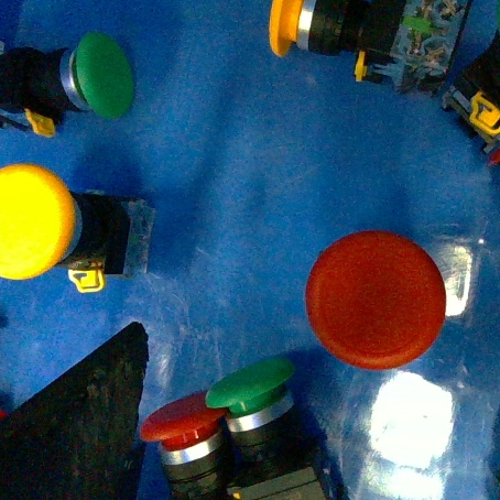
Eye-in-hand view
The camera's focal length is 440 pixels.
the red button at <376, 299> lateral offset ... Right by 1.7 cm.
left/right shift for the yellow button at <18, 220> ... Left by 9.5 cm.
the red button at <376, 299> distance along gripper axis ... 1.8 cm.
